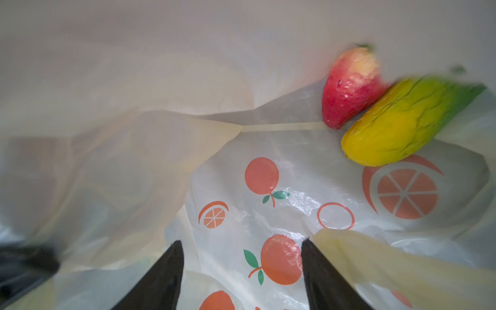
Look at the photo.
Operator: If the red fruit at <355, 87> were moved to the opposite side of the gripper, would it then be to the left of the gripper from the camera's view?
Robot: yes
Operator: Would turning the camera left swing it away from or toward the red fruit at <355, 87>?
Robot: away from
